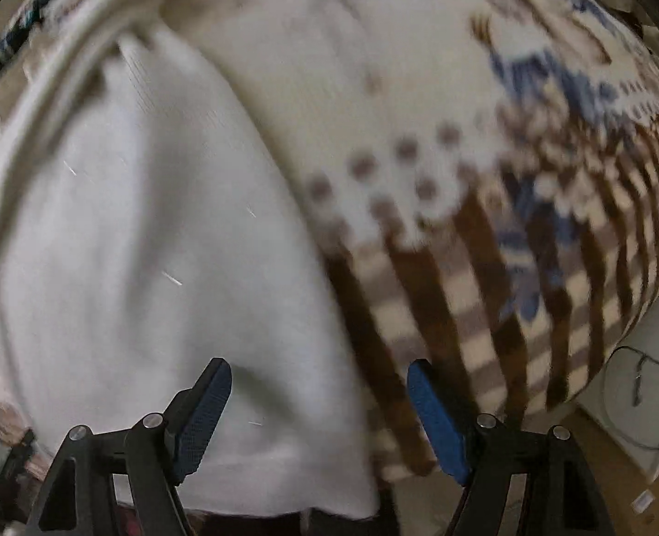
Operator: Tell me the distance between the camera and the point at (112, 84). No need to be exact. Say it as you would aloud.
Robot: thirteen centimetres
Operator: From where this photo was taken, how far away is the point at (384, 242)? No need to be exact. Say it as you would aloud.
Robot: thirteen centimetres
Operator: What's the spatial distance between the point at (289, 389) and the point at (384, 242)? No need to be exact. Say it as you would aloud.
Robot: nine centimetres
